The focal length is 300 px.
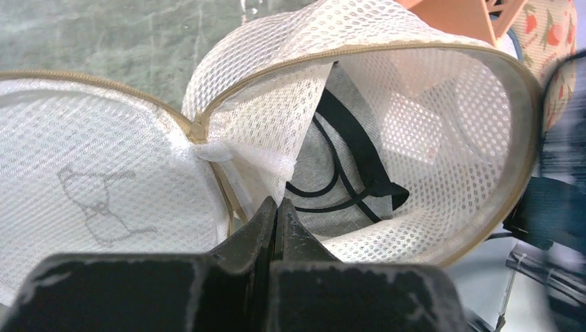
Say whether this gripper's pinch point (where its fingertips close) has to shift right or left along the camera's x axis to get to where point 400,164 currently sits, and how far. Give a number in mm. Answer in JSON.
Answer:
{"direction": "right", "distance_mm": 90}

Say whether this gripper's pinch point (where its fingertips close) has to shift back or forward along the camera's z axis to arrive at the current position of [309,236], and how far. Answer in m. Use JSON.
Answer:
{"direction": "back", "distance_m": 0.055}

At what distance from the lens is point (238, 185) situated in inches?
5.88

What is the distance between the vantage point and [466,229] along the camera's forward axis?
184 mm

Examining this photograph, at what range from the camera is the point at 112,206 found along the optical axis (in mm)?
163

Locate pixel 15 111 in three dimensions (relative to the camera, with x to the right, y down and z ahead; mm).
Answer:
(-133, -27, 142)

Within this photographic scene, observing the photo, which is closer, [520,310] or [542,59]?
[542,59]

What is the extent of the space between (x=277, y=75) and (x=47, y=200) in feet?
0.466

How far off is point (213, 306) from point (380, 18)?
153 mm

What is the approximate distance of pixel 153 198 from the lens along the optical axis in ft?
0.526

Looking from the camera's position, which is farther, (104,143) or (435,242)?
(435,242)

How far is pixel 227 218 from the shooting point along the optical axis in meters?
0.167

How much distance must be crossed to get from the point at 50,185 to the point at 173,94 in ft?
0.300

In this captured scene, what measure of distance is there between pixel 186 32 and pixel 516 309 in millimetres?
1041

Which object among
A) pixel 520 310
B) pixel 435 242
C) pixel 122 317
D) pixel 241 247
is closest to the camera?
pixel 122 317

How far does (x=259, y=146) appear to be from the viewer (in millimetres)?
134

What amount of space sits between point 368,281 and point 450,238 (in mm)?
182

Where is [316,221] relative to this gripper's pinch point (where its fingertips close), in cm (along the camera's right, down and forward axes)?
(2.8, 3.1, 11.9)

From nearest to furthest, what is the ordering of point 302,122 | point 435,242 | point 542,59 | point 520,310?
point 302,122, point 435,242, point 542,59, point 520,310

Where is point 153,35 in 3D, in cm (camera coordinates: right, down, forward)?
(-9.0, -8.6, 19.2)

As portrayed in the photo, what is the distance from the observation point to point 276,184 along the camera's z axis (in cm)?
13.4

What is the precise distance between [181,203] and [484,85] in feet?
0.601

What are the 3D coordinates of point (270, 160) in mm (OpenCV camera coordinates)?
(-9, -3, 131)

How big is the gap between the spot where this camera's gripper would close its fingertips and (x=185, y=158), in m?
0.051

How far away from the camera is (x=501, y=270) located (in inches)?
26.76

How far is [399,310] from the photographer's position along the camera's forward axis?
0.100 feet

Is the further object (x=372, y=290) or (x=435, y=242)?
(x=435, y=242)
